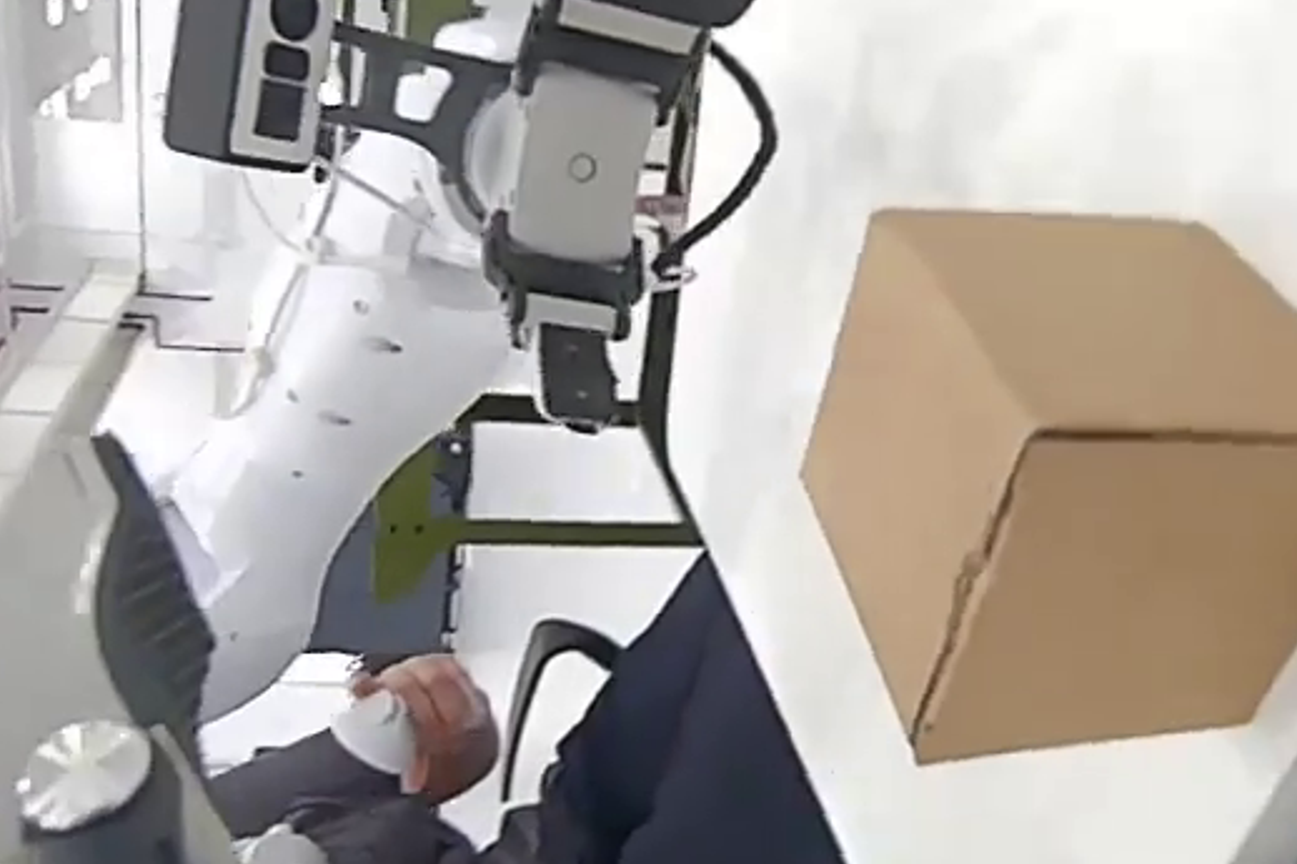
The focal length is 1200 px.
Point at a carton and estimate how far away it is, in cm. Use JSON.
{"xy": [1097, 469], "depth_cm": 20.3}
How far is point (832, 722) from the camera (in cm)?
50.9
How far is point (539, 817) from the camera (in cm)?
94.2
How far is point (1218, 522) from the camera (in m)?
0.214
